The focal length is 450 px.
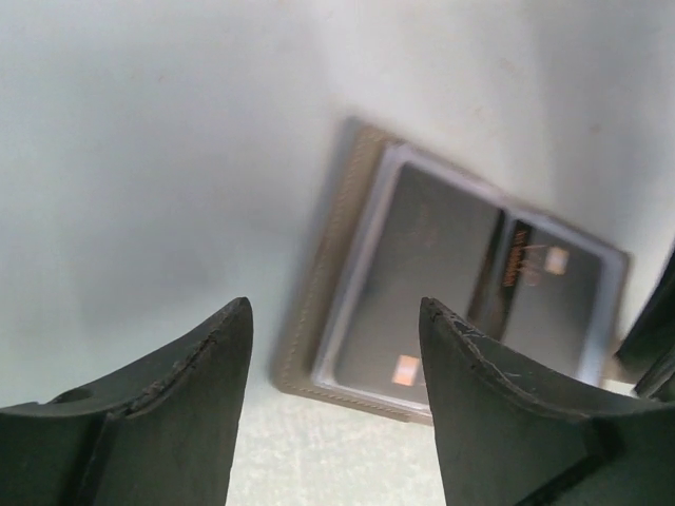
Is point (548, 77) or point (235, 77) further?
point (548, 77)

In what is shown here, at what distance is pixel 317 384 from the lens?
17.3 centimetres

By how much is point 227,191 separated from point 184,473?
0.10 metres

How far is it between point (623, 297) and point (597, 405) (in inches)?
7.61

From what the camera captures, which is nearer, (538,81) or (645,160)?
(538,81)

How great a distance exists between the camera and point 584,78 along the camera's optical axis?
0.730ft

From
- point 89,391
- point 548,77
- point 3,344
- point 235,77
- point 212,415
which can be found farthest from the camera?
point 548,77

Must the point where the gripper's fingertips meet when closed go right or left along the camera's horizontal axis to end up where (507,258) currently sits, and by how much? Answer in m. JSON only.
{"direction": "right", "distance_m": 0.073}

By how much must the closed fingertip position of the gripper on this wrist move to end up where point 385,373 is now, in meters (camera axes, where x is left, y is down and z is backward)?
(-0.020, 0.029, -0.029)

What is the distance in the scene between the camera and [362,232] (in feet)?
0.58

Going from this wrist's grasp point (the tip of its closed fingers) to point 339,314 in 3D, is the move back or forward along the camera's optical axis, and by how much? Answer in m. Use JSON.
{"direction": "forward", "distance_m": 0.026}

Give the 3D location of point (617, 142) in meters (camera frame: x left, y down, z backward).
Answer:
(-0.144, -0.057, -0.230)

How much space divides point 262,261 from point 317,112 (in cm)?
6.1

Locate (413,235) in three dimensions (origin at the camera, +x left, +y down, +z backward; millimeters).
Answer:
(-31, -7, -183)

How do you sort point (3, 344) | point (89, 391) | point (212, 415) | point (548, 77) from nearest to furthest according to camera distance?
point (89, 391) < point (212, 415) < point (3, 344) < point (548, 77)

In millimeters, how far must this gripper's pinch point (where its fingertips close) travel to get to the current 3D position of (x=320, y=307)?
24

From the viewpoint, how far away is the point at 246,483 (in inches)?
6.42

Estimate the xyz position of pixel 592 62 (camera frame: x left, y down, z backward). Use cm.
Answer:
(-12.8, -9.5, -22.5)

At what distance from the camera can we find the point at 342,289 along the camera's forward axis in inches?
6.92

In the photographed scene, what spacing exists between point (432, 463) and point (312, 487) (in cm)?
5.3

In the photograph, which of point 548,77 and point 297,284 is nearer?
point 297,284

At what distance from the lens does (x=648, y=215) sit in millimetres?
238

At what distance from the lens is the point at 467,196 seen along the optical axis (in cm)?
19.3

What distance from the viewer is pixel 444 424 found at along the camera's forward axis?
4.36 inches

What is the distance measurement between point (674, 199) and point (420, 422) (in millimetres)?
190

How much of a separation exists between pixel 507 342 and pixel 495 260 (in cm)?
3.5

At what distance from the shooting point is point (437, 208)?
186mm
